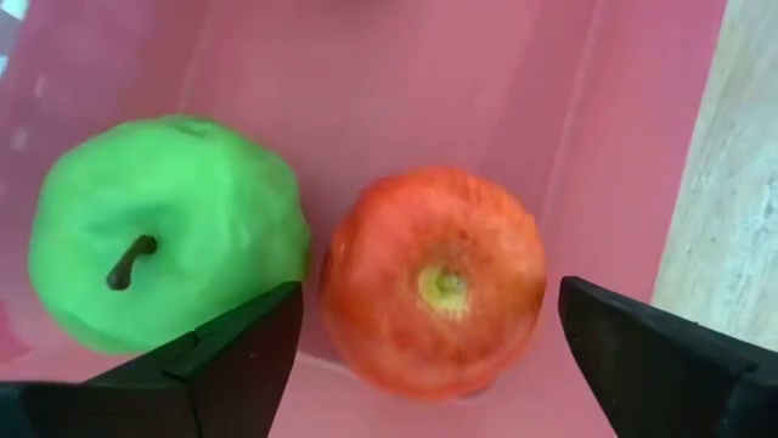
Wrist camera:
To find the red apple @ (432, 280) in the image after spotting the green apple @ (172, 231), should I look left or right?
right
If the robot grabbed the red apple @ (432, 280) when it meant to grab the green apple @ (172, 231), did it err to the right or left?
right
